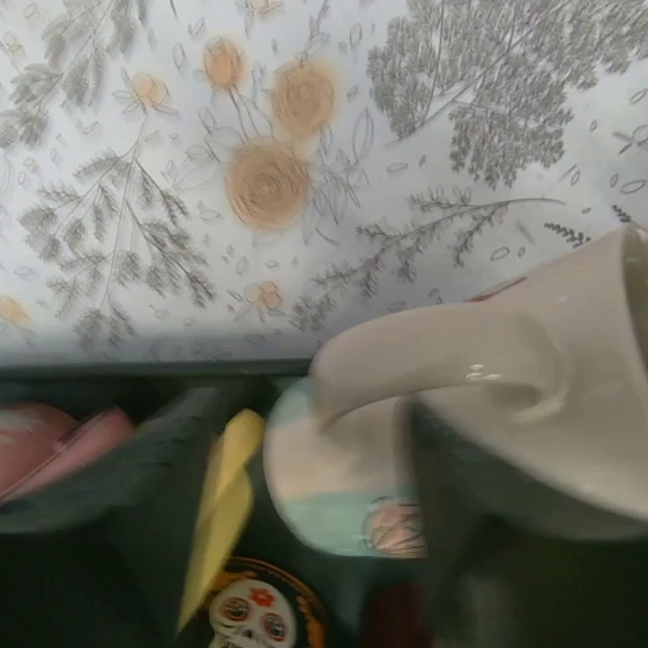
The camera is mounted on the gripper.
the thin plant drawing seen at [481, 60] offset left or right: 7.1 cm right
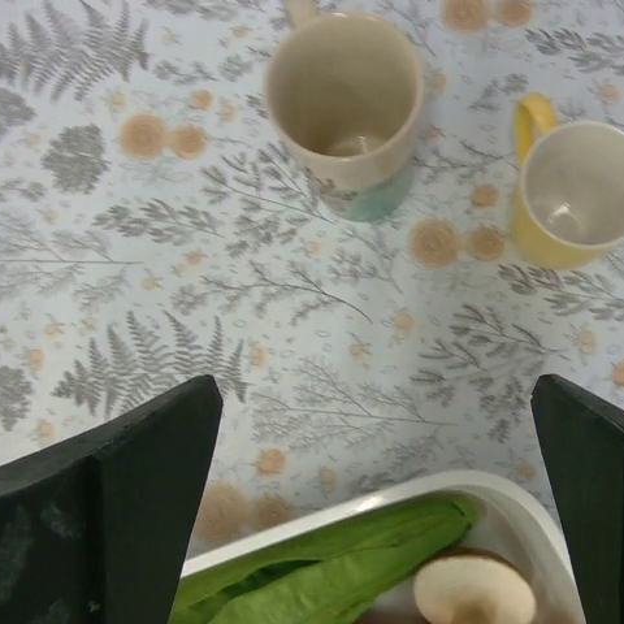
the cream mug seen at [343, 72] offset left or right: 2.2 cm left
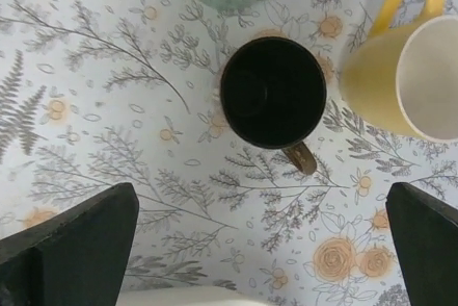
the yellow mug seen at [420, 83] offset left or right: 12.4 cm right
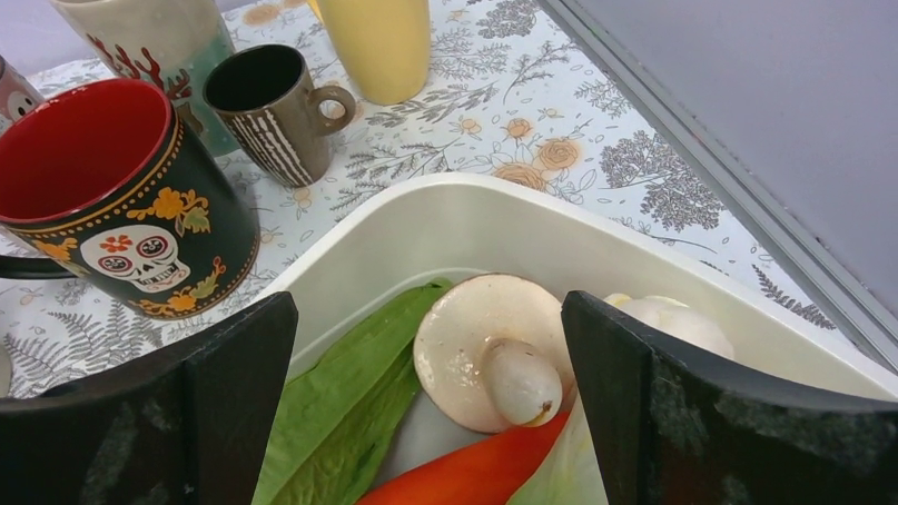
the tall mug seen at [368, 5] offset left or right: 4.0 cm left
